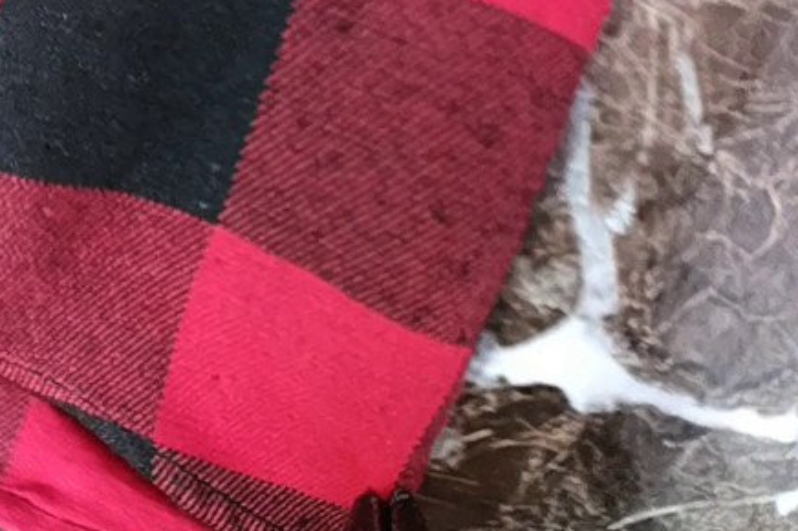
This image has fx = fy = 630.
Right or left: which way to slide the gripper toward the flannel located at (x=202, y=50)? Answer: Left
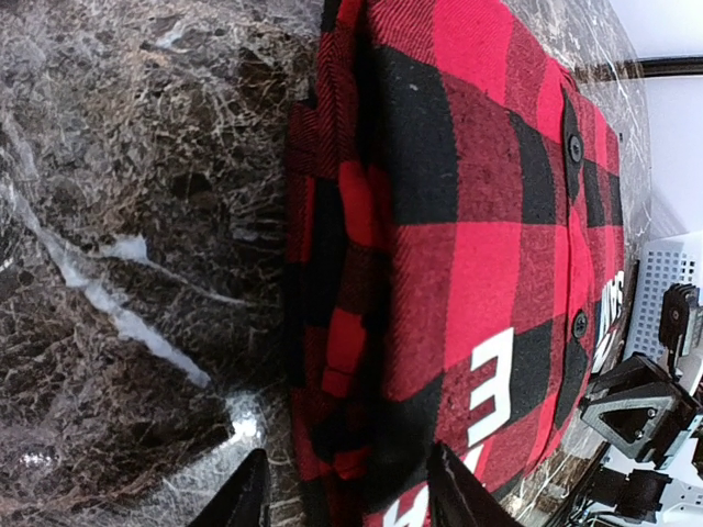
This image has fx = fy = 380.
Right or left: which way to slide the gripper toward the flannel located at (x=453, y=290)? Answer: Right
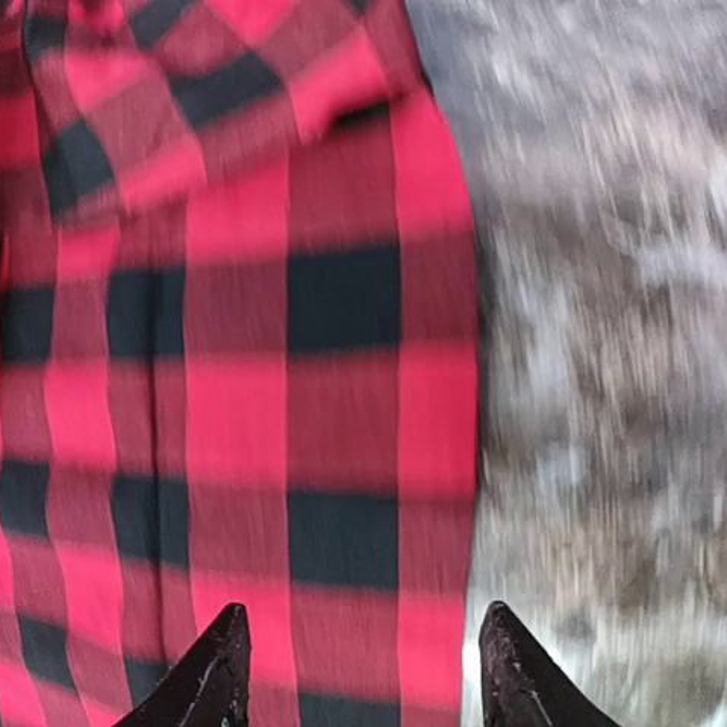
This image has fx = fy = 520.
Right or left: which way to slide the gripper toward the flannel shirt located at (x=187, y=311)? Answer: Left
